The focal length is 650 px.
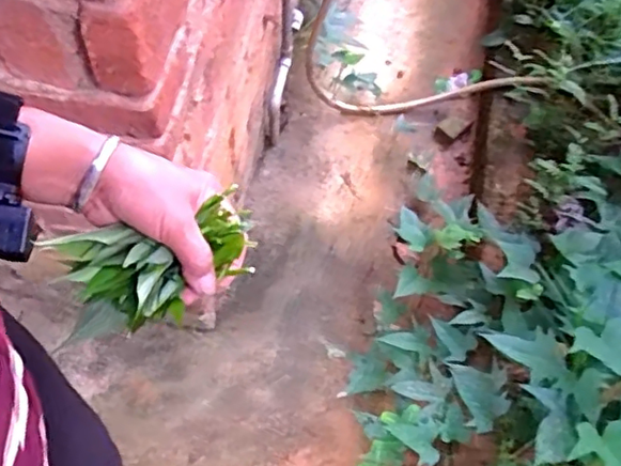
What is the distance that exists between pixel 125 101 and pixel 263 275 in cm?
80.2

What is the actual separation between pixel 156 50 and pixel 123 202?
0.683 ft

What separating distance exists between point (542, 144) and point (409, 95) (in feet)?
1.044

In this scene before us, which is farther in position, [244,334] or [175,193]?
[244,334]

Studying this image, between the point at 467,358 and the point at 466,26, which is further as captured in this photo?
the point at 466,26

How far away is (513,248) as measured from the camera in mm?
1141

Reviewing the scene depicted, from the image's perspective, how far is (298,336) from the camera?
1.314 meters

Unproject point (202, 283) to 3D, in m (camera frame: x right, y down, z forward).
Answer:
(-0.077, 0.036, 0.456)

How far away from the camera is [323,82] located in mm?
1475

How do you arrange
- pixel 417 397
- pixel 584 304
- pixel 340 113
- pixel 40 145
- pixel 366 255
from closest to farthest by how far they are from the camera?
1. pixel 40 145
2. pixel 584 304
3. pixel 417 397
4. pixel 366 255
5. pixel 340 113

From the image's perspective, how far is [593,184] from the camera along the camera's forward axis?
1146 millimetres

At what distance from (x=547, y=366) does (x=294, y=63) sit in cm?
89.5

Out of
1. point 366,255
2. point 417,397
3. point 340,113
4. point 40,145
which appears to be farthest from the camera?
point 340,113

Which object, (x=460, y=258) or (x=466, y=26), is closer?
(x=460, y=258)

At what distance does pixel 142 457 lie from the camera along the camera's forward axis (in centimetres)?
119.1

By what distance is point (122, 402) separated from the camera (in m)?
1.228

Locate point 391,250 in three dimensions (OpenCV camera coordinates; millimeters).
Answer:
(172, 37, 1384)

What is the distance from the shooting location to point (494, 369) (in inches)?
44.66

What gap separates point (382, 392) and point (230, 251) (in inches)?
32.88

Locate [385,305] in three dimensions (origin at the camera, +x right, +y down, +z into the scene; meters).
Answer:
(0.147, 0.142, 1.288)

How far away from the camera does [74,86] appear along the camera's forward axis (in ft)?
1.957

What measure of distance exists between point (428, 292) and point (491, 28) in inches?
31.28

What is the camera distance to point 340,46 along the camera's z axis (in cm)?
141.5
